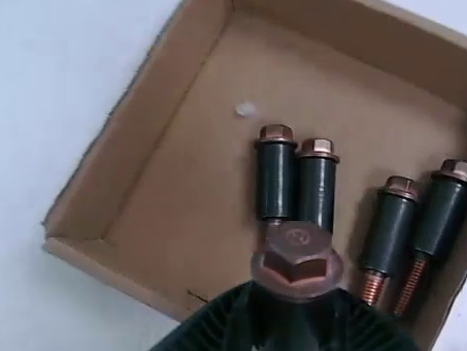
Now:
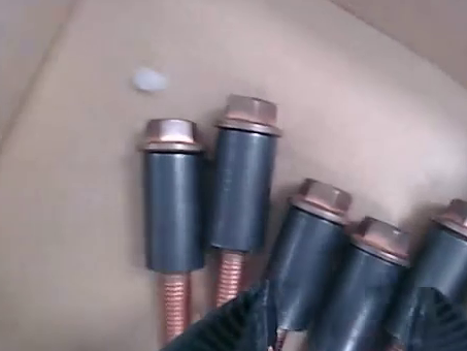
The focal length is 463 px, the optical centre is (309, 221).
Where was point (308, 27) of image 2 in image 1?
[339, 69]
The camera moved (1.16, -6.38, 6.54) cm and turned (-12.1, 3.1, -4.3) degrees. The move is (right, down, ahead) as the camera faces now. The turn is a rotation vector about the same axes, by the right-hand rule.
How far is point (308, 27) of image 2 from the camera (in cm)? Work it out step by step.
Same point in image 1: (339, 69)
Lens distortion: small
Without the rotation = (339, 69) rotated by (12.1, -3.1, 4.3) degrees = (332, -46)
Shift in y = -46 - 27 = -73 px
Pixels from centre = -46 - 221 = -267 px
Depth = (focal length * move down - pixels from centre * move ahead) / shift = (463 * (-6.38) - (-267) * 6.54) / (-73) = (-2953.94 - (-1746.18)) / (-73) = -1207.76 / (-73) = 16.5 cm
